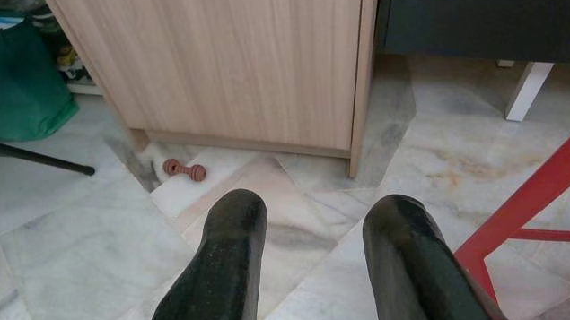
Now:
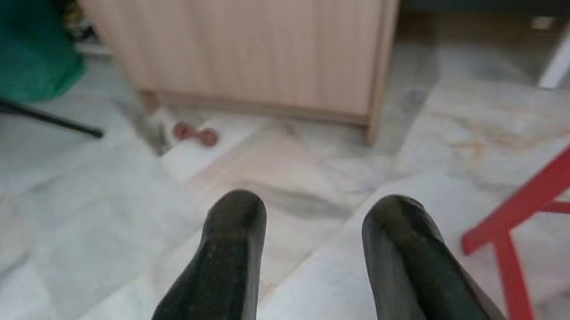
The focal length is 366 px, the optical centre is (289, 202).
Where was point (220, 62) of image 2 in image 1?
[208, 103]
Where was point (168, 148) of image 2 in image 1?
[158, 183]
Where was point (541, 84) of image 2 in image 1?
[510, 117]
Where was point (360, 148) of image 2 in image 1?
[343, 180]
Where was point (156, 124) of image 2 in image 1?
[146, 160]
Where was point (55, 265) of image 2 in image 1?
[45, 302]
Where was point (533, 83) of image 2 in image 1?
[503, 116]
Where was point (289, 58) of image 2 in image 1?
[273, 99]
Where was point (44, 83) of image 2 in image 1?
[37, 123]
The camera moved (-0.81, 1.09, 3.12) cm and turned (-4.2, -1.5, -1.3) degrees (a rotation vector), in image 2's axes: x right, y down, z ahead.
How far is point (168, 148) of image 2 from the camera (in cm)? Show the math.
Same point in image 1: (158, 183)
Lens distortion: small
Corrected for the turn = (158, 183) rotated by (4.2, 1.5, 1.3) degrees = (169, 153)
Parallax in y = 153 - 148 = 5 px, too small to triangulate
Depth ~ 87.9 cm
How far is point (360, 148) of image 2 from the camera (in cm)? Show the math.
Same point in image 1: (343, 180)
Lens distortion: small
Corrected for the turn = (343, 180) rotated by (4.2, 1.5, 1.3) degrees = (354, 154)
Parallax in x = 354 - 360 = -6 px, too small to triangulate
Depth ~ 83.3 cm
